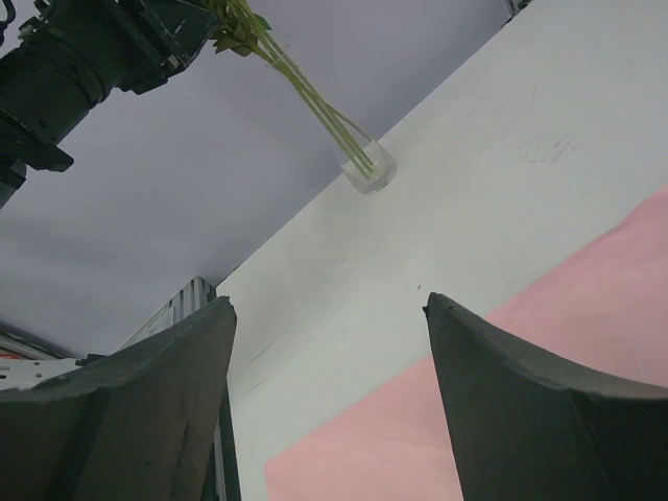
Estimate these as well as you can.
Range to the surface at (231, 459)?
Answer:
447 millimetres
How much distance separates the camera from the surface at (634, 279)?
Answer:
294 millimetres
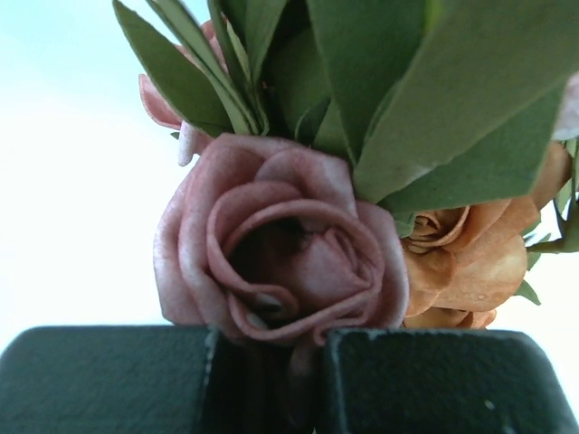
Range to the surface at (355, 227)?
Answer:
79 millimetres
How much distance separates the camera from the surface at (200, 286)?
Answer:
76 millimetres
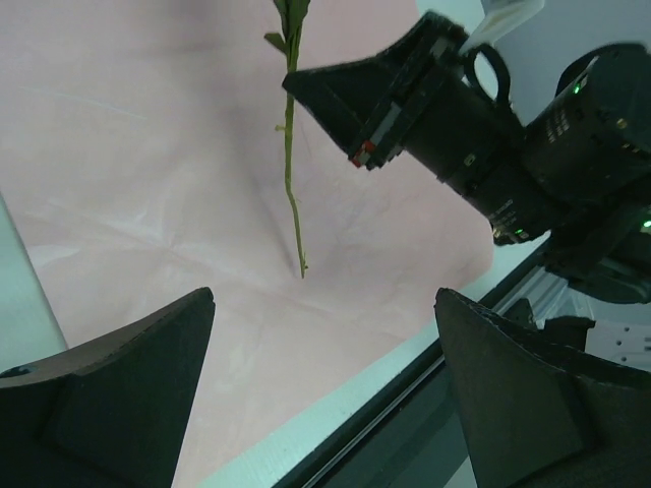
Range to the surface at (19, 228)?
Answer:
282 millimetres
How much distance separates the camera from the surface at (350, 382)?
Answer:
440 millimetres
